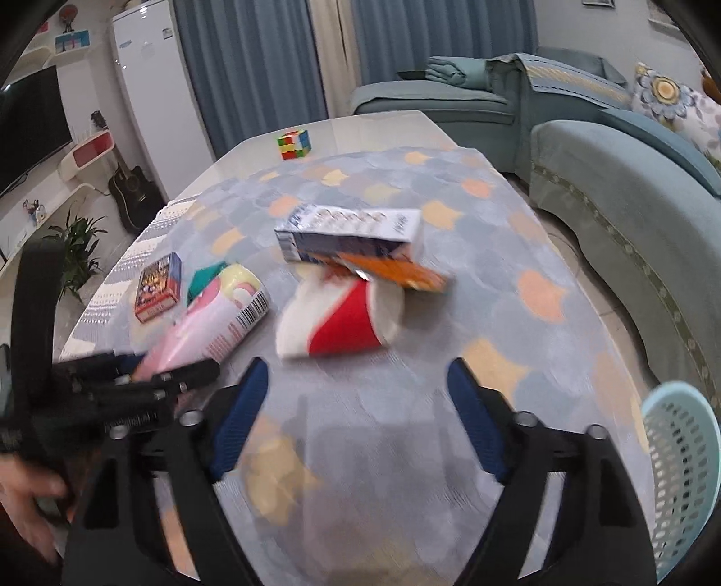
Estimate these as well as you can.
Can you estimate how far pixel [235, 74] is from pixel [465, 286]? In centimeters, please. I get 226 cm.
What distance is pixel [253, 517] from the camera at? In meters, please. It's about 0.11 m away.
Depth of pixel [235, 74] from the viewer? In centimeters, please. I'd say 142 cm.
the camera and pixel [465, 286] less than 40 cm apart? Yes
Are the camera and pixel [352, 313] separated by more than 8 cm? Yes
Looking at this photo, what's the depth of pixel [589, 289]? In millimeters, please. Its depth is about 644 mm.
